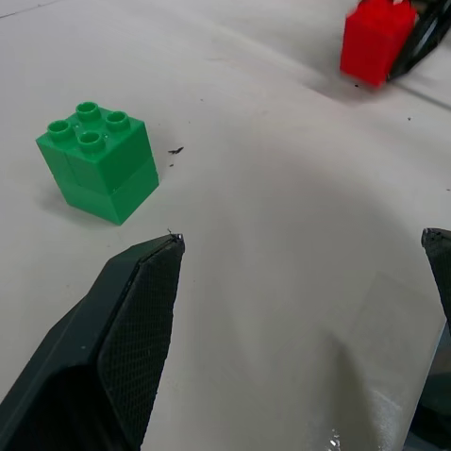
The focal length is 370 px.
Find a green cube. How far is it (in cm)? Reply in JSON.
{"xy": [96, 153], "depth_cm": 14.8}
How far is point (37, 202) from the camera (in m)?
0.182
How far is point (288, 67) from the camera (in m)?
0.280
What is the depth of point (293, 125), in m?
0.235
